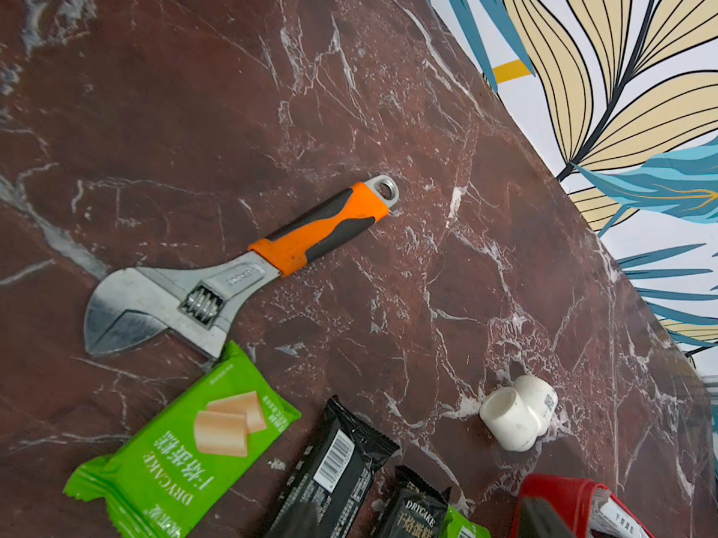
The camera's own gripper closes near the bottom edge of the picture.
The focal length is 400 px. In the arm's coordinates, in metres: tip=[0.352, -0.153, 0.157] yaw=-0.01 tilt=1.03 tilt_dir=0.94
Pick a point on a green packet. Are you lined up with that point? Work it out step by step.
Green packet: pixel (175, 468)
Where the gripper would land if lowered vertically: (220, 472)
Offset right in the picture ~ -0.018 m
Offset up in the picture ~ 0.003 m
Picture right, in the arm's axes = (cos(yaw), sin(yaw)) = (cos(-0.01), sin(-0.01)) = (1.000, -0.010)
Picture up, in the arm's axes = (-sin(yaw), cos(yaw)) = (0.010, 1.000)
Move = offset right * picture right + offset up * picture up = -0.018 * (1.000, -0.010) + 0.003 * (0.010, 1.000) = (-0.018, 0.003) m
Target = tip + move = (0.352, -0.153) + (-0.018, 0.003) = (0.334, -0.150) m
Length of the move = sqrt((-0.018)**2 + 0.003**2) = 0.018 m
Lined up (within 0.02 m)? 0.018 < 0.02, so yes
